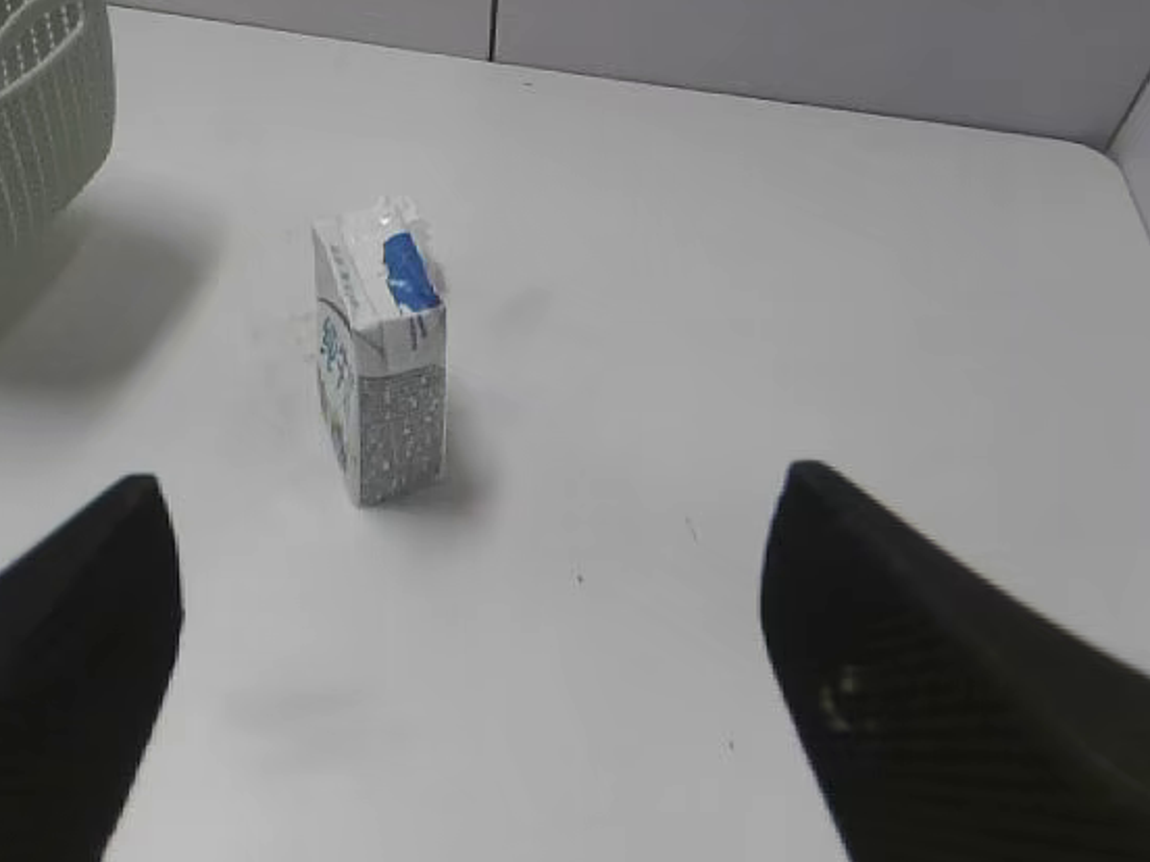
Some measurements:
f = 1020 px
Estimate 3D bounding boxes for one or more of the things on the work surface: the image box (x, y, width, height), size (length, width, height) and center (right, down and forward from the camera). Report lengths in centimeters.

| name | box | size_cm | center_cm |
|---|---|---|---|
| white and blue carton | [312, 200, 134, 306] | [6.5, 4.4, 10.2] | [-7.8, -2.5, 39.7] |

